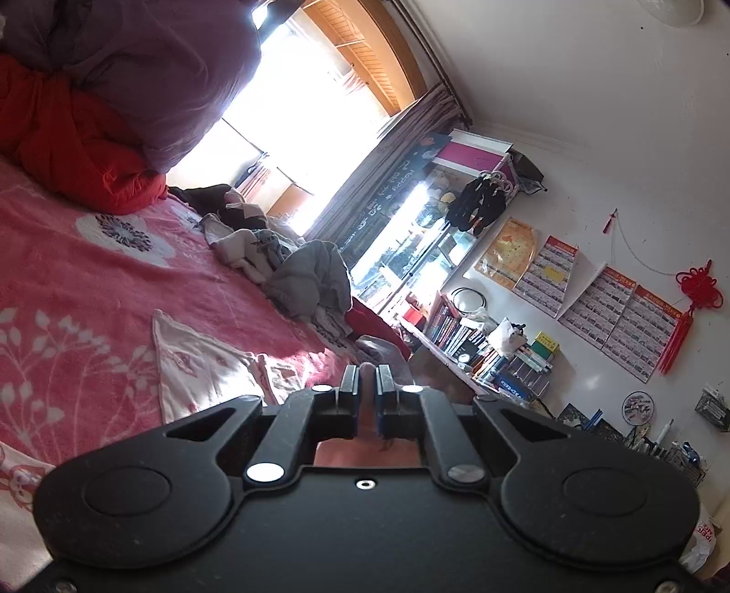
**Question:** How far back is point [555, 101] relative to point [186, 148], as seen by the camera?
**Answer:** 1.27 m

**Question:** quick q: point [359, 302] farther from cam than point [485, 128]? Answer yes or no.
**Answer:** no

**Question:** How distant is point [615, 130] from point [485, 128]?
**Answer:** 1.29 m

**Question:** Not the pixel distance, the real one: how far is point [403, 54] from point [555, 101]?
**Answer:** 1.22 m

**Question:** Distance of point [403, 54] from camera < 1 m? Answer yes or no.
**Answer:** no

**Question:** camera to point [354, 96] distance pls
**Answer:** 3.43 m

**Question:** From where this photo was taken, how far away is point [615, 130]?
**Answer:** 1.59 m

